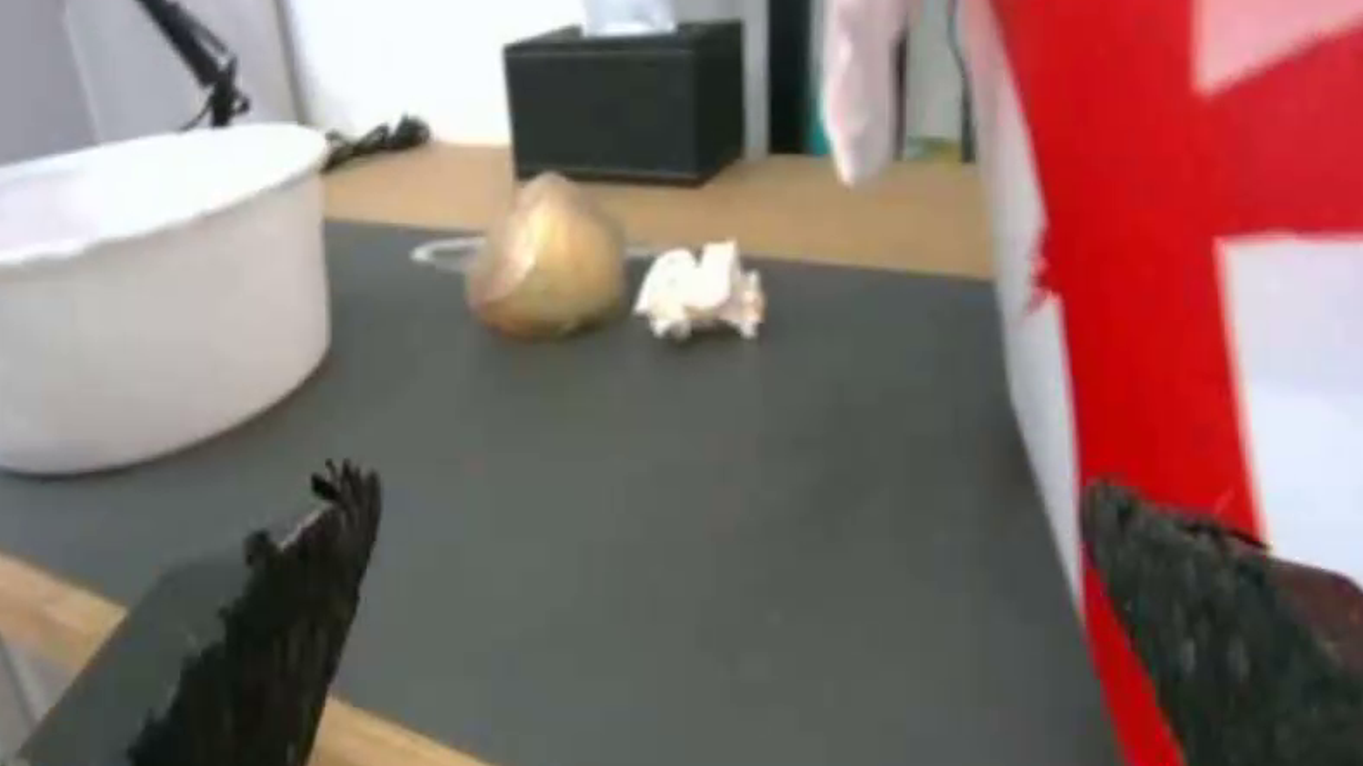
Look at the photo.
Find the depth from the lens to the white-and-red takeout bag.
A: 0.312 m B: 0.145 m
B
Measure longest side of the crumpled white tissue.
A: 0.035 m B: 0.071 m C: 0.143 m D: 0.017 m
B
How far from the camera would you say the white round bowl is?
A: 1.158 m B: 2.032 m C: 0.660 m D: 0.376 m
D
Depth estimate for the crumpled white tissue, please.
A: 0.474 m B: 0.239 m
A
